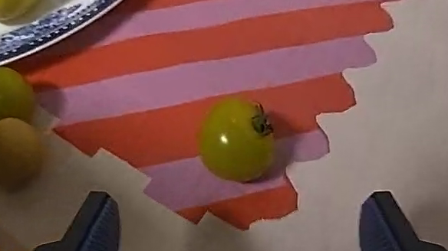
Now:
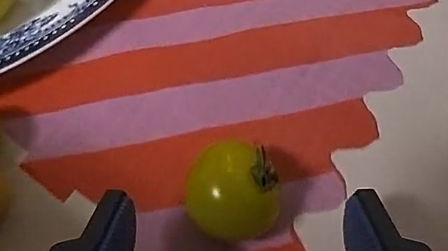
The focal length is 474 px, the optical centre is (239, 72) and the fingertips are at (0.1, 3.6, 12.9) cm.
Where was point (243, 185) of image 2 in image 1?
[245, 132]
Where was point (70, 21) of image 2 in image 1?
[92, 10]
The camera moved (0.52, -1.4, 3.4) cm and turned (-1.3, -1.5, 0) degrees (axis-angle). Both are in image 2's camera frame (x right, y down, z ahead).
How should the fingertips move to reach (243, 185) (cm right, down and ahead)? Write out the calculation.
Same point in image 1: (245, 132)
Lens distortion: small
With the camera's turn undone = (245, 132) rotated by (1.3, 1.5, 0) degrees = (257, 121)
Disparity in y = 121 - 185 = -64 px
Pixels from centre = 121 - 72 = 49 px
Depth = (focal length × move down - pixels from centre × move ahead) / disparity = (474 × (-1.4) - 49 × 3.4) / (-64) = (-663.6 - 166.6) / (-64) = -830.2 / (-64) = 13.0 cm
Right of the camera = (x - centre x) × depth / focal length = (243 - 239) × 13.0 / 474 = 0.1 cm
Down from the camera = (y - centre y) × depth / focal length = (185 - 72) × 13.0 / 474 = 3.1 cm
From the fingertips = (right, down, depth) - fingertips = (0.1, 3.1, 13.0) - (0.1, 3.6, 12.9) = (0.0, -0.5, 0.1) cm
Is that point where the fingertips would close? yes
